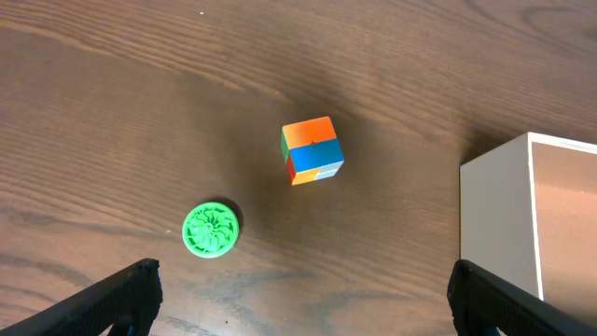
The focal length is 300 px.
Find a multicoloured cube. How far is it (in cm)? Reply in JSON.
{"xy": [313, 158], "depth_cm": 28.8}
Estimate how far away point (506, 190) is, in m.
0.274
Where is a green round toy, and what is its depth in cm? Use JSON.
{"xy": [210, 227], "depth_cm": 28.3}
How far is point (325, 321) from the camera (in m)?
0.292
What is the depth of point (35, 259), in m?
0.279
